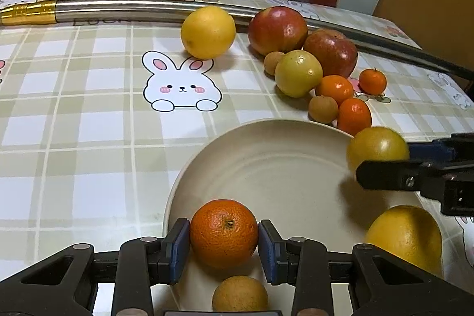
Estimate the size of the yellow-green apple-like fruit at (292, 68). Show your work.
Physical size ≈ 4.1 cm
Edge pixels: (281, 58), (312, 88)
Size in the image = √((312 - 281)² + (88 - 58)²) = 43 px
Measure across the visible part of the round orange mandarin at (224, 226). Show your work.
Physical size ≈ 3.6 cm
Edge pixels: (224, 199), (224, 270)
Size in the image = 270 - 199 = 71 px
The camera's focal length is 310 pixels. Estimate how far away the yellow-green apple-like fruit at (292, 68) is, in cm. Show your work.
Distance from the camera = focal length × physical size / size in the image = 310 × 4.1 / 43 = 29.6 cm
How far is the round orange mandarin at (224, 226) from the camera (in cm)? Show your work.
Distance from the camera = focal length × physical size / size in the image = 310 × 3.6 / 71 = 15.7 cm
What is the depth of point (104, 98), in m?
0.248
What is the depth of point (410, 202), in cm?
21.0
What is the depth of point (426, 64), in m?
0.462
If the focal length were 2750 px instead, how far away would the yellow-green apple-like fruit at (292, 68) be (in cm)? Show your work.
Distance from the camera = focal length × physical size / size in the image = 2750 × 4.1 / 43 = 262.2 cm
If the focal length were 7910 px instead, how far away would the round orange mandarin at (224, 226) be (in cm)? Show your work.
Distance from the camera = focal length × physical size / size in the image = 7910 × 3.6 / 71 = 401.1 cm
